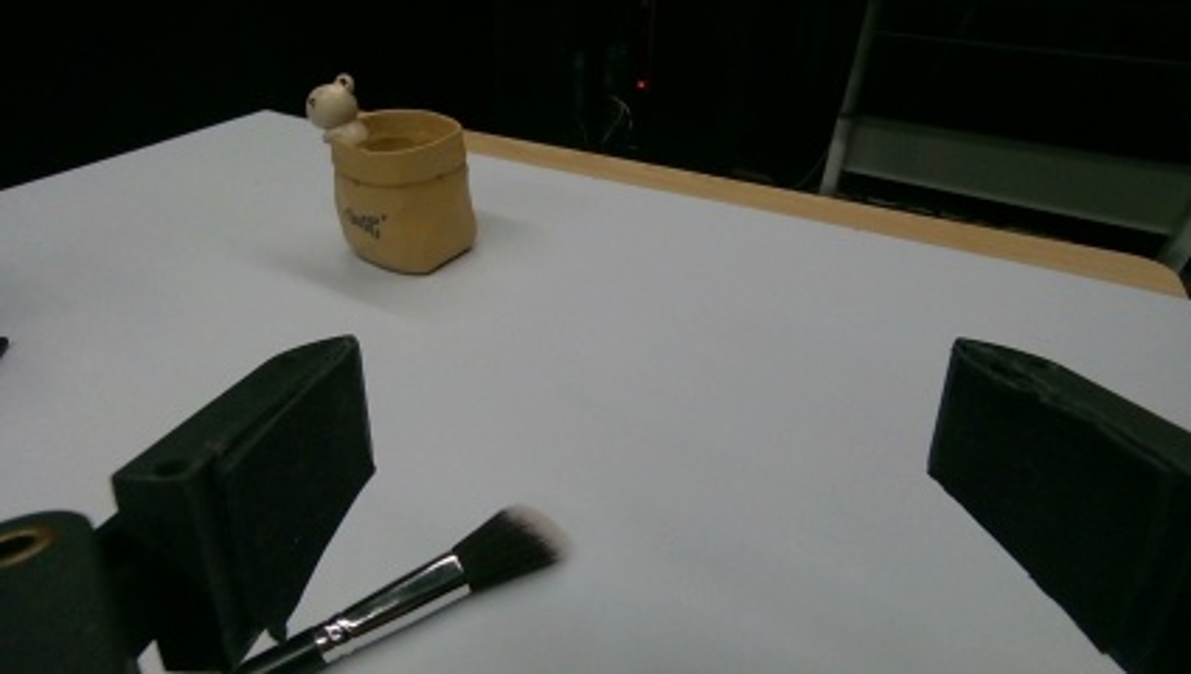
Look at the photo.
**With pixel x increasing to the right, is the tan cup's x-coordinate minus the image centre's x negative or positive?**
negative

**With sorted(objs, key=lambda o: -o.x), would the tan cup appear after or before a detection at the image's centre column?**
after

